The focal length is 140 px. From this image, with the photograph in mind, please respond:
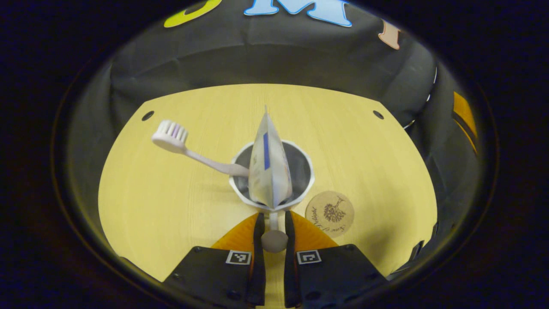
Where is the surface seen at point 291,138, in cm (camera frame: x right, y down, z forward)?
(3.6, -4.6, 28.4)

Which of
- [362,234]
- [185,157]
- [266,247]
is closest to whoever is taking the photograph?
[266,247]

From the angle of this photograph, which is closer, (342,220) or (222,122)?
(342,220)

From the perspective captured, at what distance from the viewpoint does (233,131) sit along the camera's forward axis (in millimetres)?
281

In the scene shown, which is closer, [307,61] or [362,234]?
[362,234]

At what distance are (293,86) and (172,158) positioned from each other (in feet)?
1.484

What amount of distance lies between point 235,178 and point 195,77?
0.581 meters

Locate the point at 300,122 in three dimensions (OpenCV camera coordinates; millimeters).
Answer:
(62, -99, 318)

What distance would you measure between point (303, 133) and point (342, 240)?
0.857 ft

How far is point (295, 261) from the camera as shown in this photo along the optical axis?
0.058 metres

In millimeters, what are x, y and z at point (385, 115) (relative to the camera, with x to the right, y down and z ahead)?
(493, -216, 428)

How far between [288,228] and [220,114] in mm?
317

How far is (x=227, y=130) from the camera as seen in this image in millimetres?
282

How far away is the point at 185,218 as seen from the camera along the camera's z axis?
0.559ft

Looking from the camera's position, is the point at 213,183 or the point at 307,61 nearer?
the point at 213,183

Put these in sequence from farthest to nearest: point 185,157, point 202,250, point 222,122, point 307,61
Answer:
point 307,61
point 222,122
point 185,157
point 202,250

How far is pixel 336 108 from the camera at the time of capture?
37.8 centimetres

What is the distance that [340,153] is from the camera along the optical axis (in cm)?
27.5

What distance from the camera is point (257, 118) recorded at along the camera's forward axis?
1.020 ft

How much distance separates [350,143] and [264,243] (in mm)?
304

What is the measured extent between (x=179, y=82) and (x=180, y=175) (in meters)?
0.536

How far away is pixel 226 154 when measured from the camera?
0.814 feet

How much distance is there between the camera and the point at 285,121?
313 millimetres
